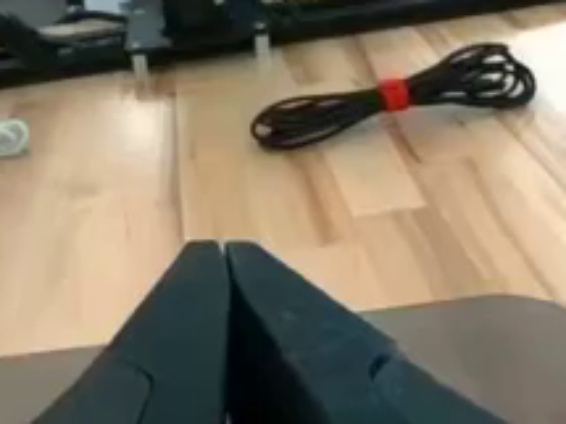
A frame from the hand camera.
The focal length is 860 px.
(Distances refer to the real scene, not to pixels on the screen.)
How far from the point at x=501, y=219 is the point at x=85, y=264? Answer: Approx. 0.222 meters
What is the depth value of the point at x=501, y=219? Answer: Approx. 0.468 meters
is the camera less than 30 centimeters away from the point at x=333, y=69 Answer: No
